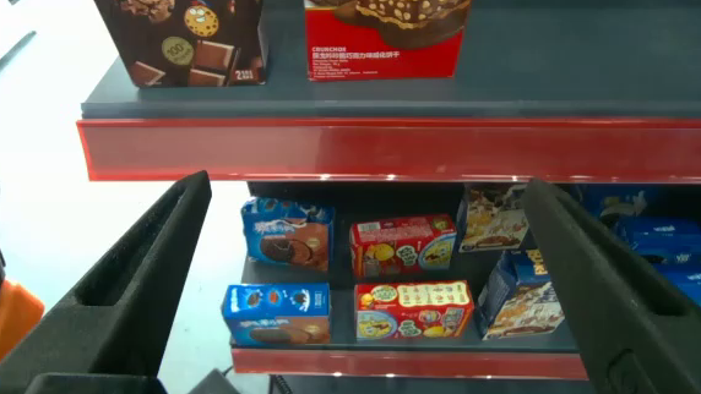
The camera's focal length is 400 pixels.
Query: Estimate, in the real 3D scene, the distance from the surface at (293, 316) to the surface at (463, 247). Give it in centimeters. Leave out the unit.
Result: 30.4
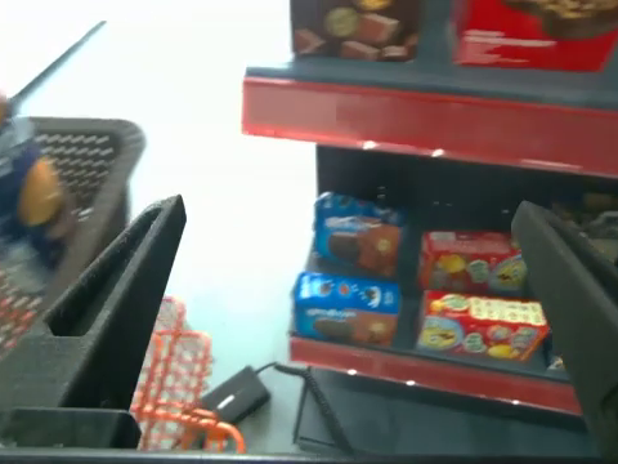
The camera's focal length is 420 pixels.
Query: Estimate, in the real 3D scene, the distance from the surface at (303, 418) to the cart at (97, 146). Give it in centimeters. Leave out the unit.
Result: 80.0
